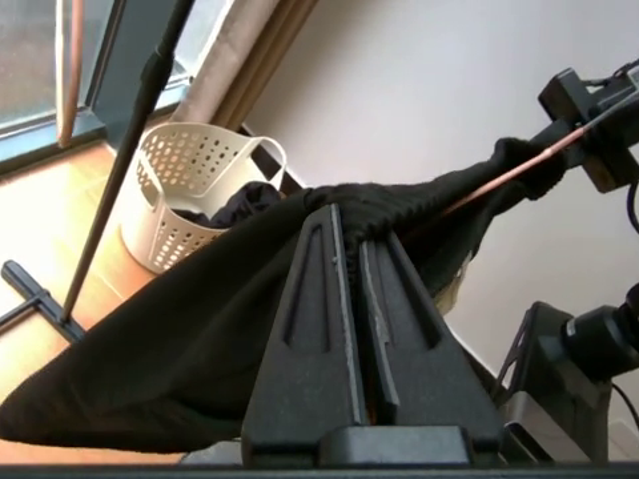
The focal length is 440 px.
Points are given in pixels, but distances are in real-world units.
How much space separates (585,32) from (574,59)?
0.220ft

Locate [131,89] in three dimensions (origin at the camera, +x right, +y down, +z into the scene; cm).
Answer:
(-59.3, -47.2, 134.2)

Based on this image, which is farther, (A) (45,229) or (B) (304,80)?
(B) (304,80)

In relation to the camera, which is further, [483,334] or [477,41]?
[483,334]

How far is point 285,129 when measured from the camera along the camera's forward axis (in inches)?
69.08

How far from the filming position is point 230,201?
4.245 ft

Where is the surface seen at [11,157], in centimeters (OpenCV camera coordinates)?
(-88.0, -23.4, 120.6)

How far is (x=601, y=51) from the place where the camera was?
45.04 inches

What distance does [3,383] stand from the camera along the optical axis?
966 mm

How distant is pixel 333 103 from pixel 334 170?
0.873 feet

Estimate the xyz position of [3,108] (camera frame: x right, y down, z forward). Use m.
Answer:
(-0.835, -0.346, 1.115)

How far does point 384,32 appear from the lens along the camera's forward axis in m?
1.39

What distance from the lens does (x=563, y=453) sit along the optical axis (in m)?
0.48

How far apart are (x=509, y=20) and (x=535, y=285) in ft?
2.88

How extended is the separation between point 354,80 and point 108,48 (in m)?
0.79

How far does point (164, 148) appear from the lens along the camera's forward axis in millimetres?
1289

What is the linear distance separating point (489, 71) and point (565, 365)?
1.00m

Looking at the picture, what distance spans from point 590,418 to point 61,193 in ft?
4.68

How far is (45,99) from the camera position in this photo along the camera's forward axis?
3.946 feet

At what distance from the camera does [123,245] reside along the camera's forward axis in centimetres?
132.5
